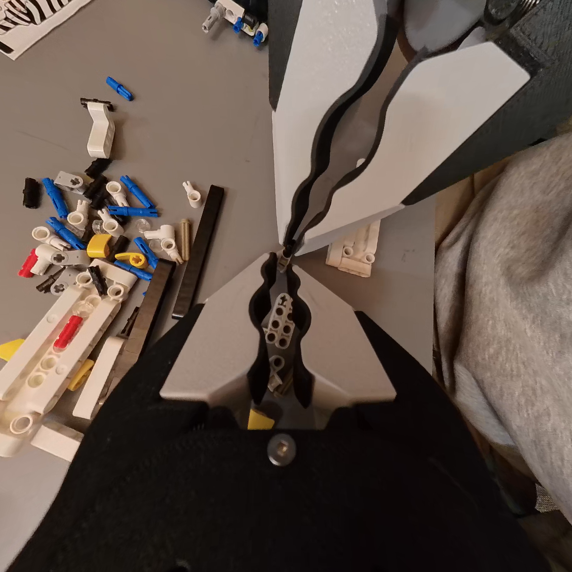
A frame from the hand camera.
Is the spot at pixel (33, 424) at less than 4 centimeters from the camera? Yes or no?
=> No
